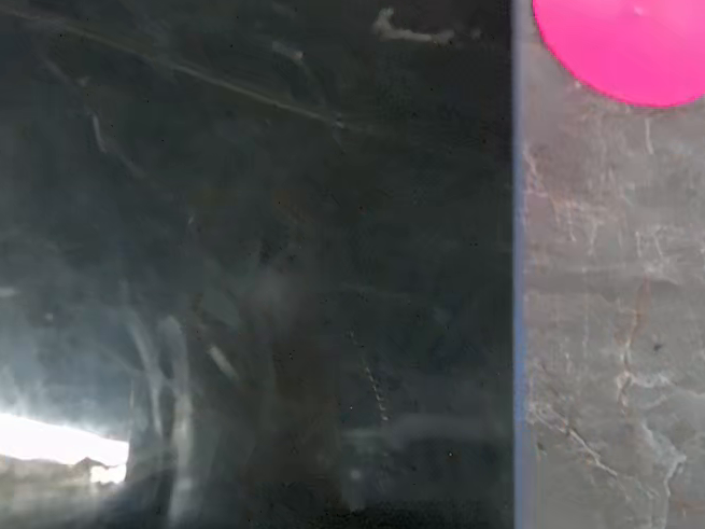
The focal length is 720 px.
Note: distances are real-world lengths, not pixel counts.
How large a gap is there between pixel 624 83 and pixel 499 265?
0.21 meters

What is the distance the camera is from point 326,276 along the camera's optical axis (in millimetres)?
89

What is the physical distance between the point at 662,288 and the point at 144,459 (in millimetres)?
209

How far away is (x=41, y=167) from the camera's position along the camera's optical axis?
84mm

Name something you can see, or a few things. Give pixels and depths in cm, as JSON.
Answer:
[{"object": "phone", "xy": [244, 218], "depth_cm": 8.8}]

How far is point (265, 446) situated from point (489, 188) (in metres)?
0.04

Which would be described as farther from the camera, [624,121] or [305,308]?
[624,121]

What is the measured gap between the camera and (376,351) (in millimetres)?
90

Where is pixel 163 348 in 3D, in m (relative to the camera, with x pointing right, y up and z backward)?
(-0.023, -0.009, -0.086)

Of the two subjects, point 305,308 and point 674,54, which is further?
point 674,54

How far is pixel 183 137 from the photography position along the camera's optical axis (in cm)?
8.7

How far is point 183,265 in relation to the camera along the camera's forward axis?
0.283ft

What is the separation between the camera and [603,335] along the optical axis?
0.24 metres

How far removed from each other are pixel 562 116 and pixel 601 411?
9.5cm

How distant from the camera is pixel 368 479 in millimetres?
89

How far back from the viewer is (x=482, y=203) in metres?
0.09

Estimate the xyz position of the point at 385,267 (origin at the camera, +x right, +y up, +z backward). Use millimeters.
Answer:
(3, 0, -90)

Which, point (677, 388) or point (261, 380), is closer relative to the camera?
point (261, 380)
